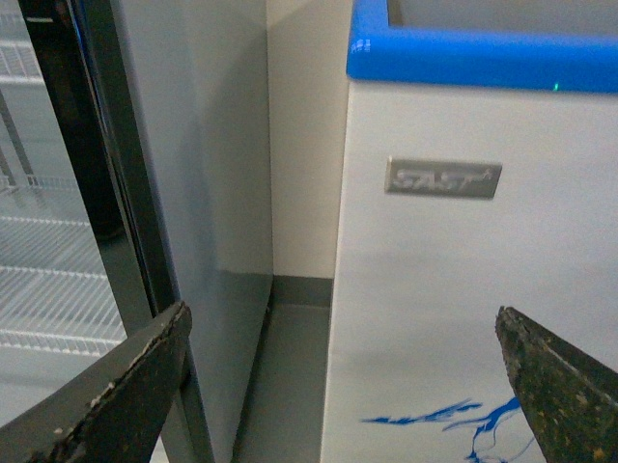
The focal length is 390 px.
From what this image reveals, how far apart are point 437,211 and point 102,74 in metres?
0.23

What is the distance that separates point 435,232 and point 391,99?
0.317ft

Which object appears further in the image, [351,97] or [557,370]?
[351,97]

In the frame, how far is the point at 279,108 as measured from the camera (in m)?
0.76

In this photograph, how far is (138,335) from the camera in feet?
0.28

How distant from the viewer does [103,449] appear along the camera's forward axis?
0.07 m

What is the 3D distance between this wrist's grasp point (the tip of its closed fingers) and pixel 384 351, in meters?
0.25

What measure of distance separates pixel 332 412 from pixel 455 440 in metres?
0.14

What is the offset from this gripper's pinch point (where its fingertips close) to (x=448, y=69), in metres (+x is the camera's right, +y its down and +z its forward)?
(0.067, -0.112, 0.105)

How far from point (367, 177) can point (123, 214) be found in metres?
0.18

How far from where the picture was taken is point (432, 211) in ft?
0.83

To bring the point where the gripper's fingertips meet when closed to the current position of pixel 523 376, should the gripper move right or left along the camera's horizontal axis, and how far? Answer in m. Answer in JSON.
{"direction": "right", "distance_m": 0.041}

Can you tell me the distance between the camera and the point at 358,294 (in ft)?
0.99

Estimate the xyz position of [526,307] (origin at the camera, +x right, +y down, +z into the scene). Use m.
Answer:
(0.169, 0.055, 0.297)

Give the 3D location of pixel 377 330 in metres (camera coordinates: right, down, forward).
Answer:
(0.057, 0.078, 0.320)

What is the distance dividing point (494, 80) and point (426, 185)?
6.9cm

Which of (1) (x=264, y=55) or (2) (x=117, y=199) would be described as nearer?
(2) (x=117, y=199)

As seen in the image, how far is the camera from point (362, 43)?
20.4cm

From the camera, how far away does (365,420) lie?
1.285 feet

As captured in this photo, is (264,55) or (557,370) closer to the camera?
(557,370)

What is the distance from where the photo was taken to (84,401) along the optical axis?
0.07 metres

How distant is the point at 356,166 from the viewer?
24.0 centimetres

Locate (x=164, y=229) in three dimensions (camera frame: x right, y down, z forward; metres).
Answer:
(-0.125, -0.007, 0.335)

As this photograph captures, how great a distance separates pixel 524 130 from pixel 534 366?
0.587 feet

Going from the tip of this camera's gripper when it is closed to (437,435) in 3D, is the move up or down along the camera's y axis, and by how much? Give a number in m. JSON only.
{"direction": "down", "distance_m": 0.186}

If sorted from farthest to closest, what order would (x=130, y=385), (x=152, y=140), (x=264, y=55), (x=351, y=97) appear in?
(x=264, y=55), (x=152, y=140), (x=351, y=97), (x=130, y=385)

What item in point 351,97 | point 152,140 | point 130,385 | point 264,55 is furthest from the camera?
point 264,55
